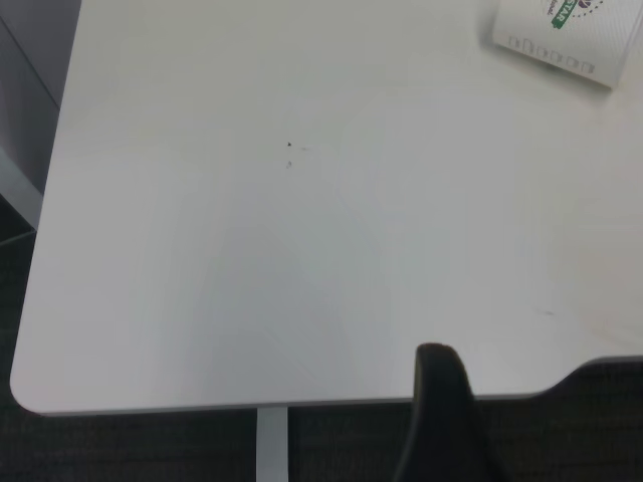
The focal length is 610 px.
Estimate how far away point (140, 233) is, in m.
0.54
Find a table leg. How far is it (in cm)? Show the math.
Position in the image: (271, 419)
Opposite edges: (256, 444), (287, 444)
Size in pixels = 287 - 256 = 31 px
Real size ~ 6.8 cm
Distance = focal length * real size / size in pixels = 610 * 6.8 / 31 = 133.8 cm
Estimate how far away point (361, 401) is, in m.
0.48
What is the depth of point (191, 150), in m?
0.57
